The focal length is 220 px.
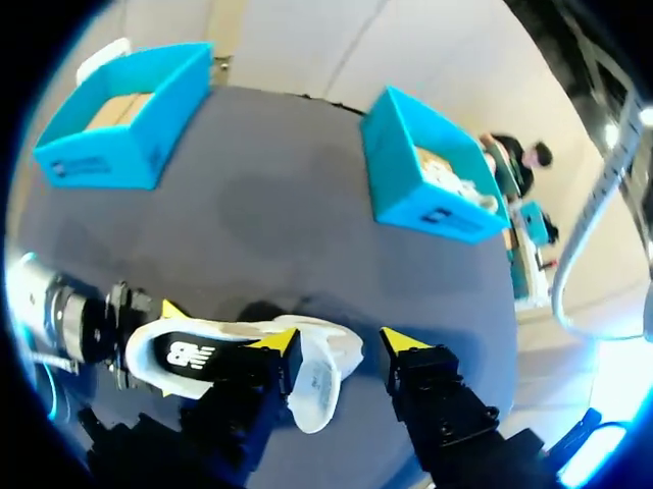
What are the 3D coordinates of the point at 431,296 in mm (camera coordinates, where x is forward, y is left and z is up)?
(416, -190, -97)

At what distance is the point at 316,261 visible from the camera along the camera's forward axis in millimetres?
333

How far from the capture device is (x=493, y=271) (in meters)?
0.580

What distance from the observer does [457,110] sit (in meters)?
1.603

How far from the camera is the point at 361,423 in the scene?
0.897 ft

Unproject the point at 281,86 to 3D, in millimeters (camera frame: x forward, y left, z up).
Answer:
(1292, 473, 1310)

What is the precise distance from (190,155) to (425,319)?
0.546 meters

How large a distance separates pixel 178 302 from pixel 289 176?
0.897 feet

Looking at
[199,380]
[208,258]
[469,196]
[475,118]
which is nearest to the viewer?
[199,380]

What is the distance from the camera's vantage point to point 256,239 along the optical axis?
0.302 metres

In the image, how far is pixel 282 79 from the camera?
4.056 ft

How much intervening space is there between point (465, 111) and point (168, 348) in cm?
257.9

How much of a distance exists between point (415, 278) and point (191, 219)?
41.6 centimetres

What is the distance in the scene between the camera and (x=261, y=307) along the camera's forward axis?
27.7 centimetres

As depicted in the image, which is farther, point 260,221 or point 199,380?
point 260,221

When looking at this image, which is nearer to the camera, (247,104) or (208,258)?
(208,258)

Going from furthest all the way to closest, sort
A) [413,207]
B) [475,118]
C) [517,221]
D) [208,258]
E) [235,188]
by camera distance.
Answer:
[475,118] → [517,221] → [413,207] → [235,188] → [208,258]

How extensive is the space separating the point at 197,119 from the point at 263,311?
1.314 ft

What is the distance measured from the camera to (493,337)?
49.3 cm

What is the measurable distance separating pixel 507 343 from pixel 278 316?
0.754m

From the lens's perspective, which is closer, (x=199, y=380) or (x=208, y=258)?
(x=199, y=380)

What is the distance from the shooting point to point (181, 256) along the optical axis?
9.59 inches

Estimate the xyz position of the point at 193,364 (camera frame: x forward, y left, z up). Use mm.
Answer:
(180, 170, -132)
